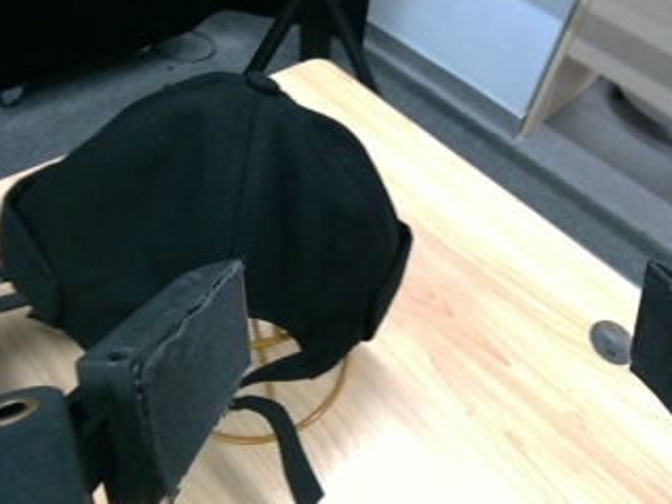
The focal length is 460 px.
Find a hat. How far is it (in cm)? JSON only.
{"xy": [220, 176], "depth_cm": 18.9}
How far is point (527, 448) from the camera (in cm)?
39.0
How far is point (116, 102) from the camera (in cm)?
140.3
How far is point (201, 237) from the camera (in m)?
0.191
